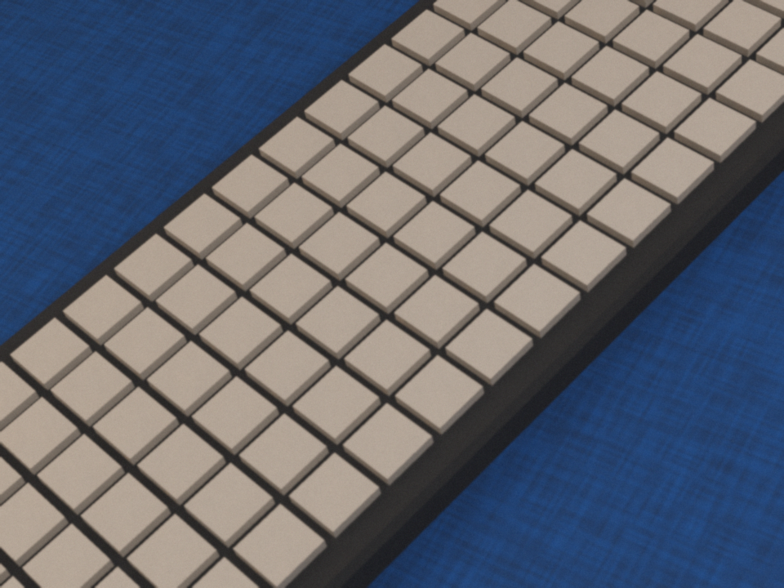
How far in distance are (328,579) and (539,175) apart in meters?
0.14

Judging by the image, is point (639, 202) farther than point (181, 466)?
Yes

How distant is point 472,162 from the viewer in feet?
1.47

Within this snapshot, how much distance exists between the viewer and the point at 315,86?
0.48 meters

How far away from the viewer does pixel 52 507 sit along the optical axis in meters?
0.39

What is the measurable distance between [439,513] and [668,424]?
63mm

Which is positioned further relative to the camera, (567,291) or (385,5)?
(385,5)

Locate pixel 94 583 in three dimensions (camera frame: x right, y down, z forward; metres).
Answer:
(-0.073, 0.071, 0.381)

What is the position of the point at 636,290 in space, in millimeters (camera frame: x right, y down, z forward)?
(65, -1, 410)

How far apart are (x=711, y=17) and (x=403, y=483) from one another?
18.1 centimetres

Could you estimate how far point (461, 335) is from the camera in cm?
40.5

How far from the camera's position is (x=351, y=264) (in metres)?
0.43

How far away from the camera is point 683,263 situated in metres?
0.42

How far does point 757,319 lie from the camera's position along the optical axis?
1.356 ft

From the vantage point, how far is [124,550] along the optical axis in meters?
0.38

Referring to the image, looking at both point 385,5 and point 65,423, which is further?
point 385,5

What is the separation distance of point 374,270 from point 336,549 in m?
0.08

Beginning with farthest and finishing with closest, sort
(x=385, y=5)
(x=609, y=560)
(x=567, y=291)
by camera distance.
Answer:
(x=385, y=5), (x=567, y=291), (x=609, y=560)

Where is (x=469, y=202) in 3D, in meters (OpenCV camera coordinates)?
(0.022, -0.026, 0.434)

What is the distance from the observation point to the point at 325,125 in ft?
1.52

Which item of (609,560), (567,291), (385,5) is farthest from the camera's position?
(385,5)

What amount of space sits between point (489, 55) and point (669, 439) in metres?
0.14

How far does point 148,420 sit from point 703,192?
0.16 metres
